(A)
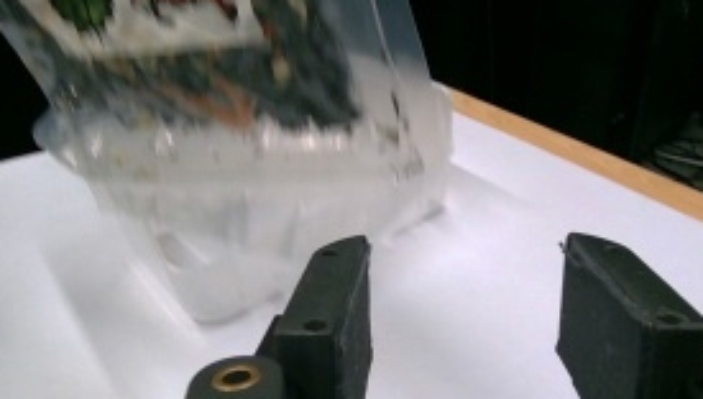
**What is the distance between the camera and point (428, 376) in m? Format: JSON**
{"value_m": 0.299}

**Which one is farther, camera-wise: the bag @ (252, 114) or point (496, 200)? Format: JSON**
{"value": "point (496, 200)"}

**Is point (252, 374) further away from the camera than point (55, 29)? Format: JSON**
{"value": false}

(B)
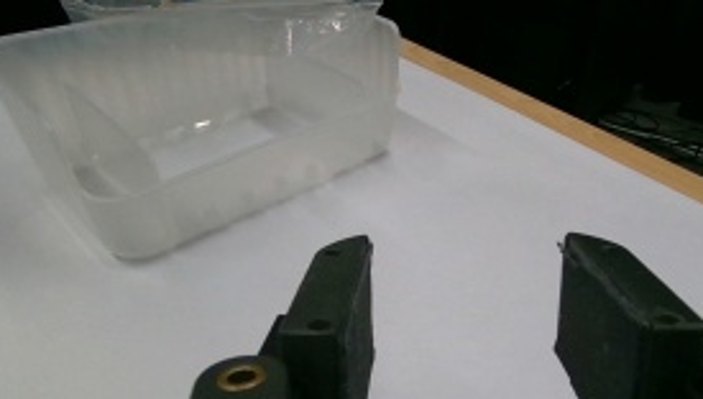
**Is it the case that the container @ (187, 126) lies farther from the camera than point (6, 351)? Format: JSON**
{"value": true}

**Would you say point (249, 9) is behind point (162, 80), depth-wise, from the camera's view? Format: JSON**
{"value": false}

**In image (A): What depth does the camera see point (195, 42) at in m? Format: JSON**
{"value_m": 0.199}

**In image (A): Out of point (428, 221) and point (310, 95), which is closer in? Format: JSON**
{"value": "point (310, 95)"}

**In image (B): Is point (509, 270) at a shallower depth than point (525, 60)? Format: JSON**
{"value": true}

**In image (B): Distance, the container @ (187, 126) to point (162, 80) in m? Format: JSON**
{"value_m": 0.041}

